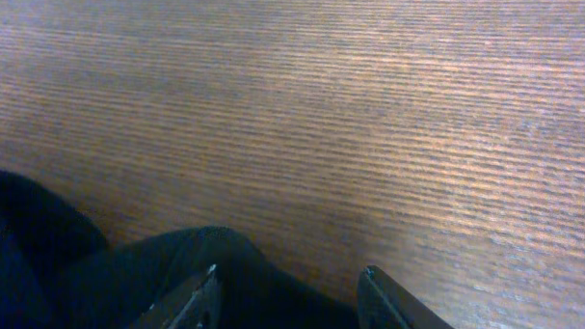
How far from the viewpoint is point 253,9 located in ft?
0.448

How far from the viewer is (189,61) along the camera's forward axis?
5.39 inches

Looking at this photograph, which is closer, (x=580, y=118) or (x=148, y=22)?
(x=580, y=118)

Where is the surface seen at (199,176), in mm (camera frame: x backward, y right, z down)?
(-125, -37, 5)

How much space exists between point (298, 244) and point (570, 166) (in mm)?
93

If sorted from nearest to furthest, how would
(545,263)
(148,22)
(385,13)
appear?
(545,263), (385,13), (148,22)

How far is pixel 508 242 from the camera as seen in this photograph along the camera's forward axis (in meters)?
0.100

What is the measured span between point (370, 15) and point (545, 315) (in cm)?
11.9

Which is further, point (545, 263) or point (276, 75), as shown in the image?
point (276, 75)

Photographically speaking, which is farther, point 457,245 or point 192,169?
point 192,169

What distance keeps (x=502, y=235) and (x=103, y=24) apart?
0.628 feet

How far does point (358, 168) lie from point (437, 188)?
27mm

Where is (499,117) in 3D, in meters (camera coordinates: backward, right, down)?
(-0.109, 0.072, -0.016)

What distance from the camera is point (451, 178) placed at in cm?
10.8

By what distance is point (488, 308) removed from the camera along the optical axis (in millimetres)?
98

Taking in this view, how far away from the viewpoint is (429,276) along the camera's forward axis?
102 mm

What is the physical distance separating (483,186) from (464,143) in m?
0.016

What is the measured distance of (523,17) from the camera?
0.114 m

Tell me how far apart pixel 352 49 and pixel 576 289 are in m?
0.108

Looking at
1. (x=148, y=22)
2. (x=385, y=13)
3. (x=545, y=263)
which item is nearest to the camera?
(x=545, y=263)

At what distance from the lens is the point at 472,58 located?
0.114 metres

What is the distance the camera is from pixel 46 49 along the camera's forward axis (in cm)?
15.5

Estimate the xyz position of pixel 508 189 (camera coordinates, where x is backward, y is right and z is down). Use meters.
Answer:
(-0.103, 0.071, 0.008)
